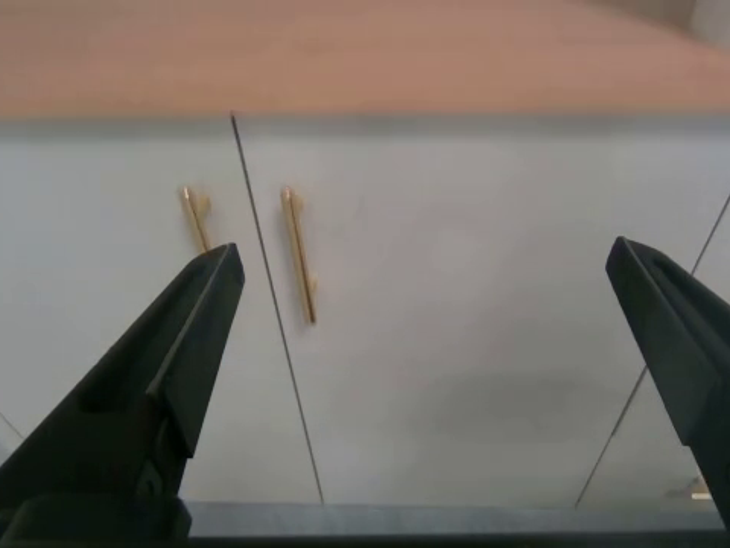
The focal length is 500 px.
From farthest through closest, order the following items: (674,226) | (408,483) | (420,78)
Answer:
(408,483)
(674,226)
(420,78)

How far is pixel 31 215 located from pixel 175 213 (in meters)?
0.130

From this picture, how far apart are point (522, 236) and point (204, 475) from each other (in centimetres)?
65.2

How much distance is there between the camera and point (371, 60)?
387 mm

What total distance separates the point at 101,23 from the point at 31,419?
0.533m

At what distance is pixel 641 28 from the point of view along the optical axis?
0.434 meters

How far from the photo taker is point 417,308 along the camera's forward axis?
49.4cm

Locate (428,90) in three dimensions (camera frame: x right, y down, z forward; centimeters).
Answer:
(4.3, -12.5, 33.7)

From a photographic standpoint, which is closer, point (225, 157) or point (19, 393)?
point (225, 157)

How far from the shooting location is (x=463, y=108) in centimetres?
33.9

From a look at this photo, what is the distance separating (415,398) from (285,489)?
0.358 m

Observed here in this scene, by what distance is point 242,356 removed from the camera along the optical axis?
1.874 ft

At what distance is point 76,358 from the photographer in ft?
1.952

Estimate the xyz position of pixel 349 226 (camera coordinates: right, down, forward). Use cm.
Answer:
(-1.3, -4.1, 42.7)

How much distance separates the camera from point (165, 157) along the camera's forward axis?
39.2 centimetres

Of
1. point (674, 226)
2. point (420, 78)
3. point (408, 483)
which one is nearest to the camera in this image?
point (420, 78)

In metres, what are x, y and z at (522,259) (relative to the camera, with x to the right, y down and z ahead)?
(0.143, -0.013, 0.442)

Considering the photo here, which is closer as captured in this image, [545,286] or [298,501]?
[545,286]

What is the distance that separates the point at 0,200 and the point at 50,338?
0.198 metres

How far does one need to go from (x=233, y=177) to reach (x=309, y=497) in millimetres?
639

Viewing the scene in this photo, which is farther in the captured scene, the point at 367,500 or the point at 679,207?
the point at 367,500

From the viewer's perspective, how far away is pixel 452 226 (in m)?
0.420

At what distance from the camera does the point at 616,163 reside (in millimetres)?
370
